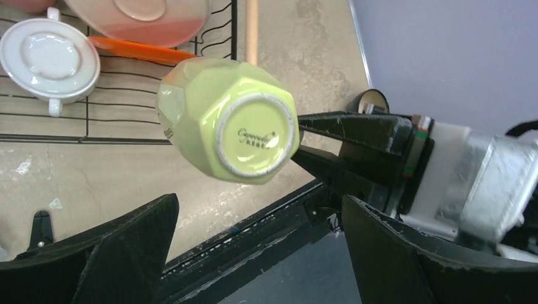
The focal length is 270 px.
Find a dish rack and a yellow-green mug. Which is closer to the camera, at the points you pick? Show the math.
Dish rack: at (111, 118), depth: about 46.2 cm
Yellow-green mug: at (226, 112), depth: about 13.9 cm
Depths: 13.9 < 46.2
Closer to the camera: yellow-green mug
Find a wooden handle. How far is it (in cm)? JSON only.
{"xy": [251, 25], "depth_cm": 37.8}
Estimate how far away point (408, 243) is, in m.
0.08
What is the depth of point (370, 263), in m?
0.10
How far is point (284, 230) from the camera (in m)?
0.64
